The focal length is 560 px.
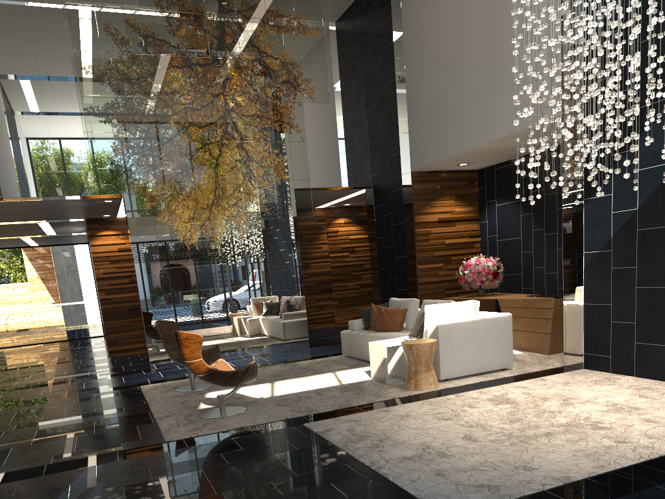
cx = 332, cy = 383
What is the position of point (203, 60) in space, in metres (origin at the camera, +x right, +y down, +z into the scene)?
(-1.84, -4.63, 8.00)

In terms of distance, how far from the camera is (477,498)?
3.22 meters

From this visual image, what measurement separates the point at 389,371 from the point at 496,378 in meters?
1.30

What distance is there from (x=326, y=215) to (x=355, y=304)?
2.20 m

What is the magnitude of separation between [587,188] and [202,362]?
4.42 metres

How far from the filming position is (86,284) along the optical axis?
16926mm

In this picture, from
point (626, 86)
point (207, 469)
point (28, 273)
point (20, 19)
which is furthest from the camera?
point (28, 273)

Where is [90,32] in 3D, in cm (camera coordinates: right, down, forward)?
(-320, -466, 741)

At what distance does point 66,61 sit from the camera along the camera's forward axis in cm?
814

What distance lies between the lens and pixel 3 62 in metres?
7.85

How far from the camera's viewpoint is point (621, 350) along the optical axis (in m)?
5.89

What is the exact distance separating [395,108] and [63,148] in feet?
17.0

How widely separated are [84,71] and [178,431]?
17.7ft

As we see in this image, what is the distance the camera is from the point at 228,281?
952cm

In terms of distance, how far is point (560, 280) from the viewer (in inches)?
322

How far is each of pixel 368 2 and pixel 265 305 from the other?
5.36 meters

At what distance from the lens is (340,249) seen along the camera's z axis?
43.7ft

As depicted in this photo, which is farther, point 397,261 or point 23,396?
point 397,261

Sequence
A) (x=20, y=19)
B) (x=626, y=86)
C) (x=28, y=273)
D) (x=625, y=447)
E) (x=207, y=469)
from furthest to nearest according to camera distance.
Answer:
(x=28, y=273) > (x=20, y=19) > (x=626, y=86) > (x=207, y=469) > (x=625, y=447)

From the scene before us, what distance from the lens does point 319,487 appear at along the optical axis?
3618mm

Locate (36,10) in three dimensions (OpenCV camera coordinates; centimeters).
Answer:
(-419, -528, 791)

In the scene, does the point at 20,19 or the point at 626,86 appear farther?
the point at 20,19

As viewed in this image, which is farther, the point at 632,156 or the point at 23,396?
the point at 23,396
